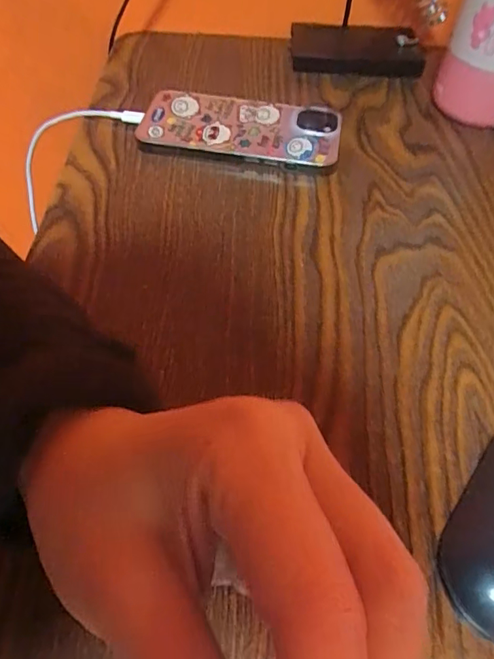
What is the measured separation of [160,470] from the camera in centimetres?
11.0

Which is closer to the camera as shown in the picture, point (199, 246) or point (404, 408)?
point (404, 408)

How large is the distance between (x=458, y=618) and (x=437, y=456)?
63mm

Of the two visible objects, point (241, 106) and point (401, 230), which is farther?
point (241, 106)

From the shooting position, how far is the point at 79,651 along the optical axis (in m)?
0.171

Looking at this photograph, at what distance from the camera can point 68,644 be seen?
172mm

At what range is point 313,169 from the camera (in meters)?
0.324

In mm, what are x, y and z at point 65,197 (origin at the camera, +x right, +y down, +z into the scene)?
(-117, -85, 314)

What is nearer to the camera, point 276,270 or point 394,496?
point 394,496

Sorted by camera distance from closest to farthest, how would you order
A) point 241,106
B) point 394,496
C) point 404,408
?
point 394,496
point 404,408
point 241,106

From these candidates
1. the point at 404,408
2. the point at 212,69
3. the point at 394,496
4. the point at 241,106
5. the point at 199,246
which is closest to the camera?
the point at 394,496

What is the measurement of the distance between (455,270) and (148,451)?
0.230 metres

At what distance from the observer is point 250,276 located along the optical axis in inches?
11.15

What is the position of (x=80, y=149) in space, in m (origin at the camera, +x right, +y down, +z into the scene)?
(-0.118, -0.127, 0.344)

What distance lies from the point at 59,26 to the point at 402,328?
18.38 inches

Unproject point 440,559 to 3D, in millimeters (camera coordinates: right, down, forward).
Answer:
(77, 91, 192)

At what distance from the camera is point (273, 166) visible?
0.323 metres

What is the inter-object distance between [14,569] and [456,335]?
22.8 cm

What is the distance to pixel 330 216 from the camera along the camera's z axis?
304 mm

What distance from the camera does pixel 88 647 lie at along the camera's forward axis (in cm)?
17.1

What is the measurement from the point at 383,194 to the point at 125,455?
258 mm

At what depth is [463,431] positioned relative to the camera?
224 mm

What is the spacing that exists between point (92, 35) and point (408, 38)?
317 millimetres
